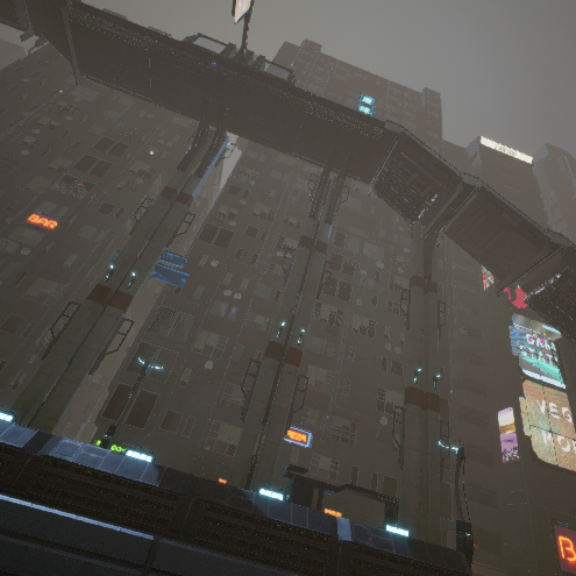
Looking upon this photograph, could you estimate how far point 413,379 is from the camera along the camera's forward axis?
2389 centimetres

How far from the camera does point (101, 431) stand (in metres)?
24.8

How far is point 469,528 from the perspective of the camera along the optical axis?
17.7 m

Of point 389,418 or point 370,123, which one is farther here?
point 389,418

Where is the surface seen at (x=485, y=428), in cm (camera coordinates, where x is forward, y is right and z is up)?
(3386, 1800, -1264)

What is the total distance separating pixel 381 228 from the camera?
39.7 metres

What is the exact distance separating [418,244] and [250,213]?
54.1ft

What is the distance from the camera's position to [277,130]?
2908 centimetres

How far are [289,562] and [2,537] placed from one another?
9469 mm

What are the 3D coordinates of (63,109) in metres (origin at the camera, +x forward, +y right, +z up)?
(36.66, -22.01, 17.64)

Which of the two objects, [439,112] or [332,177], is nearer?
[332,177]

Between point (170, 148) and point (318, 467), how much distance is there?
3338 cm

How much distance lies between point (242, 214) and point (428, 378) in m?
21.3

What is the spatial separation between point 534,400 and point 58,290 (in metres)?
40.0

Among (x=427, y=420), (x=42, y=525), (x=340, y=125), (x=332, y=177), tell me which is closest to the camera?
(x=42, y=525)

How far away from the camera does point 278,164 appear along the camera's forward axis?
4184cm

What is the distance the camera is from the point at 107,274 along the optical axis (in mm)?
22817

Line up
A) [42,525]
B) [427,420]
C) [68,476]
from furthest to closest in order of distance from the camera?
[427,420], [68,476], [42,525]

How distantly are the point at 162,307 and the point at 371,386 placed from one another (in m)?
17.6

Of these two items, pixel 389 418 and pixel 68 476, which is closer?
pixel 68 476

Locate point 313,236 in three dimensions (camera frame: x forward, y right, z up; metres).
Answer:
(28.15, 2.01, 4.00)

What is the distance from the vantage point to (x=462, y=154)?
186ft

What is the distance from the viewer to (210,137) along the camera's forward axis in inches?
1227
